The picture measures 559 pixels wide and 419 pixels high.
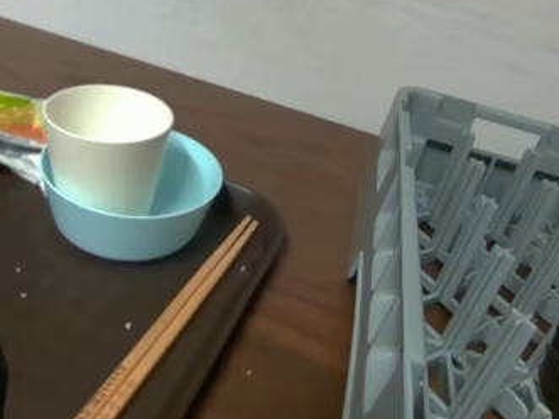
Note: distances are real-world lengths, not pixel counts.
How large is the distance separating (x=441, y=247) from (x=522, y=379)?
0.12m

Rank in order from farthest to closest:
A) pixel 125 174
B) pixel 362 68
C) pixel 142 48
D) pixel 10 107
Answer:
pixel 142 48
pixel 362 68
pixel 10 107
pixel 125 174

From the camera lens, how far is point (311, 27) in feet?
1.90

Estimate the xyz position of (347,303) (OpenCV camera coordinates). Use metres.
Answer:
(0.045, 0.062, 0.373)

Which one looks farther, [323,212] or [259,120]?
[259,120]

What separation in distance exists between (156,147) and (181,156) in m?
0.08

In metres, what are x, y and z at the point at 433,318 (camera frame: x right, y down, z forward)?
(0.102, 0.072, 0.373)

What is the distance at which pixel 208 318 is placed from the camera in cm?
32.9

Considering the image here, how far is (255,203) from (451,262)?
153 millimetres

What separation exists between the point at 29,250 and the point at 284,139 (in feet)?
0.94

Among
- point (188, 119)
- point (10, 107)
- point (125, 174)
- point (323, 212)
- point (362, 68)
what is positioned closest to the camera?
point (125, 174)

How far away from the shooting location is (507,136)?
0.50 metres

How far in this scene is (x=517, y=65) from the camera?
547 mm

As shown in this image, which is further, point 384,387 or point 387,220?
point 387,220

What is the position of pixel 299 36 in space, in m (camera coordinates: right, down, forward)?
(0.022, -0.189, 0.586)

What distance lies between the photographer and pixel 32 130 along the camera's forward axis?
0.39m

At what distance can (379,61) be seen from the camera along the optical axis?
0.58 m

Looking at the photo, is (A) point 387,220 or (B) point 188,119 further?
(B) point 188,119

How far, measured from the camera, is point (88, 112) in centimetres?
33.8

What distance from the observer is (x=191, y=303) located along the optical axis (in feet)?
1.09

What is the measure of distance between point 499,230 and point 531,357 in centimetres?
14.6

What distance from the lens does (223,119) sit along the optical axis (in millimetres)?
562

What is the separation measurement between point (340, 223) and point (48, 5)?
460mm
